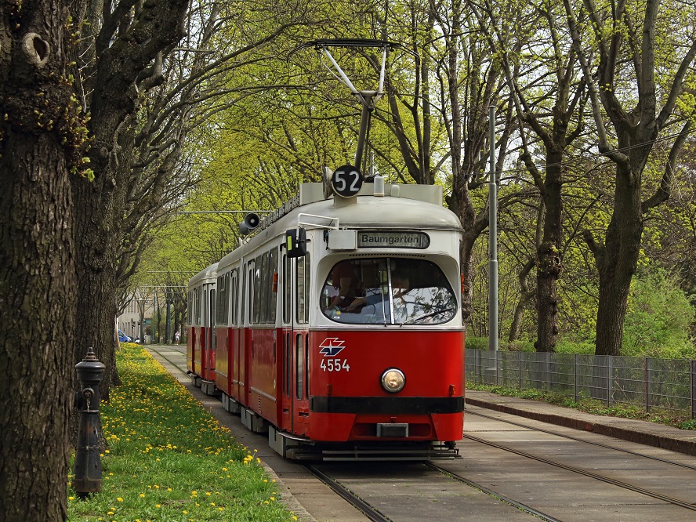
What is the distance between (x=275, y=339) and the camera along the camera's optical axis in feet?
48.1

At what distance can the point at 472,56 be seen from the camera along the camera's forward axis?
31.6 meters

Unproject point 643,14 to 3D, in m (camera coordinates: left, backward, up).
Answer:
(-7.06, -26.22, 5.90)

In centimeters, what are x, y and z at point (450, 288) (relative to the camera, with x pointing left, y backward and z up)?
(-124, -1324, -34)

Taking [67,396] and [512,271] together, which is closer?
[67,396]

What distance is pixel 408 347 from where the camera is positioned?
12.8 m

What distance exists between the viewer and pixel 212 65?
21556 mm

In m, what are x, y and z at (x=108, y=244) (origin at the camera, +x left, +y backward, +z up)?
(3.52, -16.05, 0.25)

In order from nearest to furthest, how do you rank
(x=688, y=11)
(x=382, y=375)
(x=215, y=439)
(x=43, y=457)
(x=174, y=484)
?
(x=43, y=457), (x=174, y=484), (x=382, y=375), (x=215, y=439), (x=688, y=11)

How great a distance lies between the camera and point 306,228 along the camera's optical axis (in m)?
13.4

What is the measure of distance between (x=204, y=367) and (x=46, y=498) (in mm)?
21674

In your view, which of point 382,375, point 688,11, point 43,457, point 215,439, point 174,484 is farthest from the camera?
point 688,11

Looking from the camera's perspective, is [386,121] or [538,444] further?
[386,121]

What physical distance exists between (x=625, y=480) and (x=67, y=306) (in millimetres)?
7884

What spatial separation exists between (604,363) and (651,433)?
5.22 meters

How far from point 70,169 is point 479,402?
65.6 feet

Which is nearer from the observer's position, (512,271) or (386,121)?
(386,121)

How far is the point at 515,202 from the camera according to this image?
121 feet

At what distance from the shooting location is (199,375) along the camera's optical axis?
3042 centimetres

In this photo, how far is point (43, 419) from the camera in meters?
6.73

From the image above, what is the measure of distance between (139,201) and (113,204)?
757 inches

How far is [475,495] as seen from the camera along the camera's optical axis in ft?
36.8

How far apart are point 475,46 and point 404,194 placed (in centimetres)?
1651
